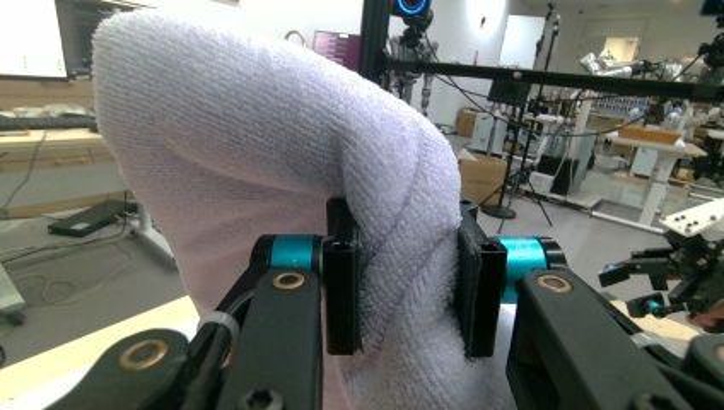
Range to the towel at column 258, row 163? -> about 0.09 m
Tell me the distance from the viewpoint to point column 637, row 243. -> about 2.62 m
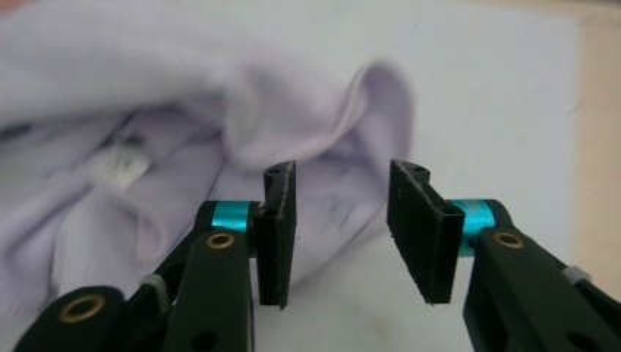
Range to the white label at column 126, row 162? -> about 0.17 m
Tell me the distance from the viewpoint to point column 396, row 184. -> about 0.10 m
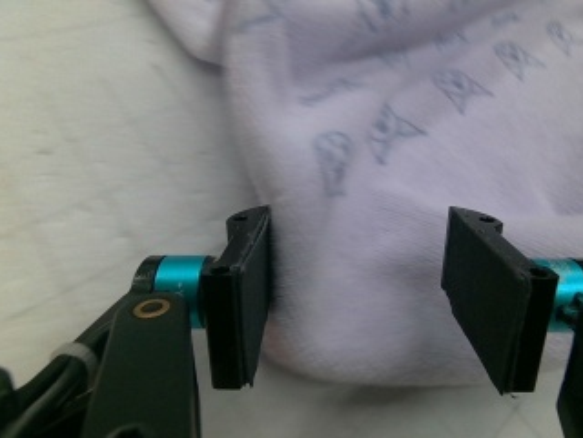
Range to point column 265, row 420? -> about 0.10 m
Tell me the distance from the viewpoint to the cloth at column 443, row 137. -> about 0.17 m
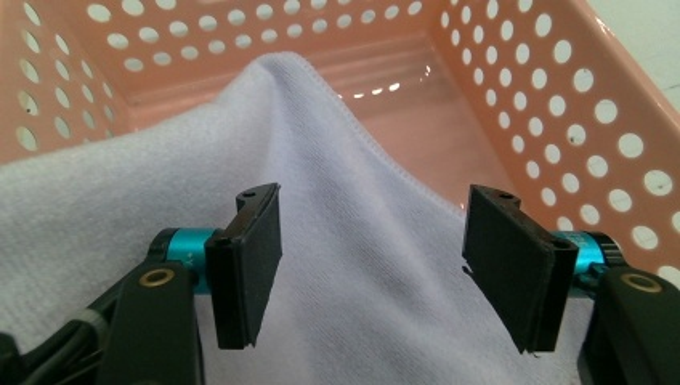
Range to the basket wall at column 563, row 105? -> about 0.15 m
Tell me the distance from the viewpoint to point column 101, row 105. -> about 0.17 m
